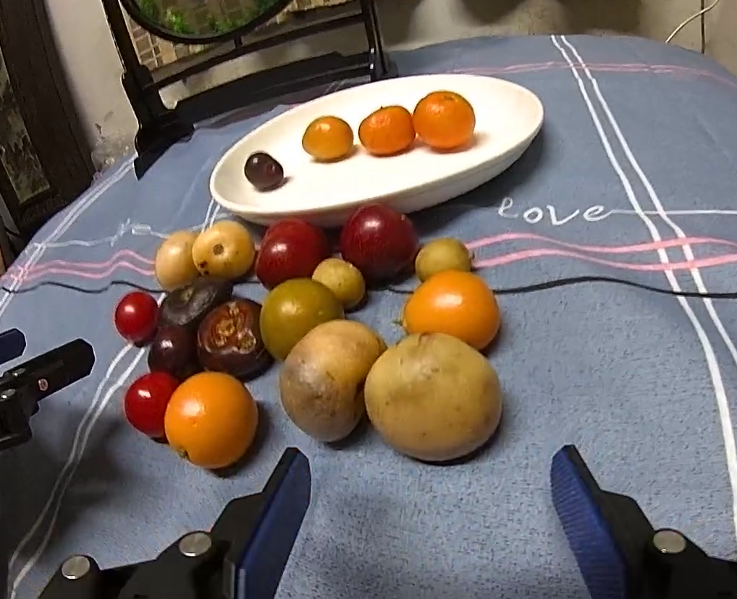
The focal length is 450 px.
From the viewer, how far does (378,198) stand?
226 mm

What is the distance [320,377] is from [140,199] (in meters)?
0.406

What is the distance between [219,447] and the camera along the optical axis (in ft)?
0.512

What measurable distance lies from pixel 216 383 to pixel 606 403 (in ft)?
0.484

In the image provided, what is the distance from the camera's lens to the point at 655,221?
0.652ft

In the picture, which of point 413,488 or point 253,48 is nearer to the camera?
point 413,488

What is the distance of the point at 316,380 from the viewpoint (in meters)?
0.146

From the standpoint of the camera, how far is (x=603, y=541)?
0.224 feet

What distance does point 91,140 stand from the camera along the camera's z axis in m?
1.417

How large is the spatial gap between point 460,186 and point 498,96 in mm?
156

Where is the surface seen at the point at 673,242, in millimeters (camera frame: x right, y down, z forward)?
(149, -32, 182)

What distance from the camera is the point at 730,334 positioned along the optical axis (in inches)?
5.35

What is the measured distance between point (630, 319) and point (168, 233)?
1.155ft

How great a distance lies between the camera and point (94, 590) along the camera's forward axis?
5.8cm

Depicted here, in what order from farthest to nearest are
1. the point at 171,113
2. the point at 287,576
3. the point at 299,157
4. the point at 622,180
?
the point at 171,113 → the point at 299,157 → the point at 622,180 → the point at 287,576

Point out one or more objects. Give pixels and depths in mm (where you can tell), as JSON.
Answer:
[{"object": "small red tomato", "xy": [148, 403], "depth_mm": 182}, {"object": "white plate", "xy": [516, 138]}, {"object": "orange", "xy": [210, 419], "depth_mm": 156}, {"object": "greenish citrus", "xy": [299, 316], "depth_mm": 179}, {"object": "big tan fruit", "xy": [433, 395], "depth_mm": 129}]

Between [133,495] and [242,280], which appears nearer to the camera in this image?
[133,495]

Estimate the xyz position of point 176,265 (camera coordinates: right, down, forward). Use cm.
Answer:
(-12.3, -2.3, 26.6)
